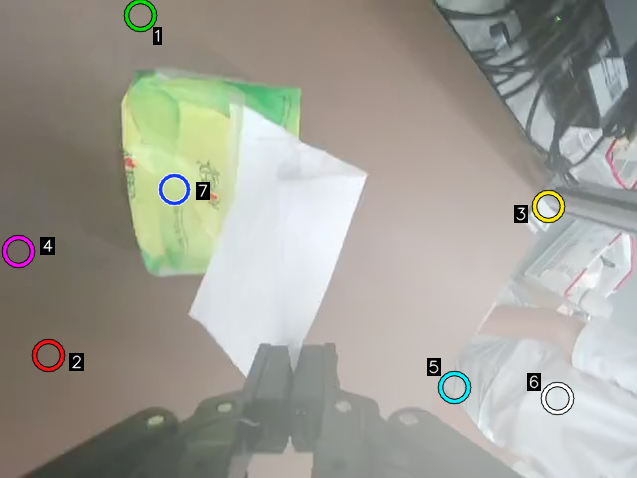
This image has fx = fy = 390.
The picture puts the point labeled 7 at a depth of 9 inches.
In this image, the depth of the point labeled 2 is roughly 11 inches.
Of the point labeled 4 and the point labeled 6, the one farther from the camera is the point labeled 6.
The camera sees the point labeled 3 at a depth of 21 inches.
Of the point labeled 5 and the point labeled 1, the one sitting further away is the point labeled 5.
